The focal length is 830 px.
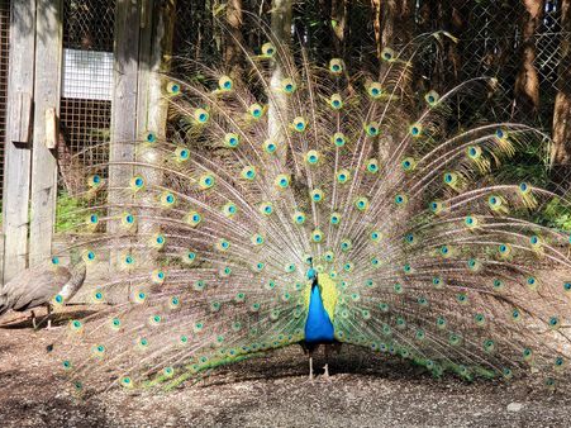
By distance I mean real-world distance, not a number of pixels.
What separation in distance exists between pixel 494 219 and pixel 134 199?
8.55 ft

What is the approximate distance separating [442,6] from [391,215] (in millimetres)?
5064

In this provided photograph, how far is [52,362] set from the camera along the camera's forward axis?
6626 millimetres

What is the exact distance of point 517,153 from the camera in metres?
10.00

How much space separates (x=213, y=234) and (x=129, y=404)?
131cm

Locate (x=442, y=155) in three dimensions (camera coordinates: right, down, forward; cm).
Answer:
(115, -43, 606)

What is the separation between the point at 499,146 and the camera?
235 inches

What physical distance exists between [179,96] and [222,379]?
7.17 ft

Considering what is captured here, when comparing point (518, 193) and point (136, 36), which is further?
point (136, 36)

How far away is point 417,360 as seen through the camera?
222 inches

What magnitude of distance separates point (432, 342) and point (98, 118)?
407 centimetres

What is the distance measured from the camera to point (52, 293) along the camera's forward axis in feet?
24.1

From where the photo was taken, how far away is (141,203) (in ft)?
20.2

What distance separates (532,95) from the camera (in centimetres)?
1025

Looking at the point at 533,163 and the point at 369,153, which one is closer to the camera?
the point at 369,153

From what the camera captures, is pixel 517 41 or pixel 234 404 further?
pixel 517 41

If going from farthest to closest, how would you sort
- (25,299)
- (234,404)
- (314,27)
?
(314,27) > (25,299) > (234,404)

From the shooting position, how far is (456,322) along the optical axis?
5695mm

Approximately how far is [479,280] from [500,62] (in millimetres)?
4684

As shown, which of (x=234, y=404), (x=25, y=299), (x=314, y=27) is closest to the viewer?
(x=234, y=404)

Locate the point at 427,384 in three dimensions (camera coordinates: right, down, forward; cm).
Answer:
(101, 121, 589)

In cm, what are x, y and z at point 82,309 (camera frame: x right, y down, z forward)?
(-199, 94, 823)

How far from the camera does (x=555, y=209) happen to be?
9.09 metres
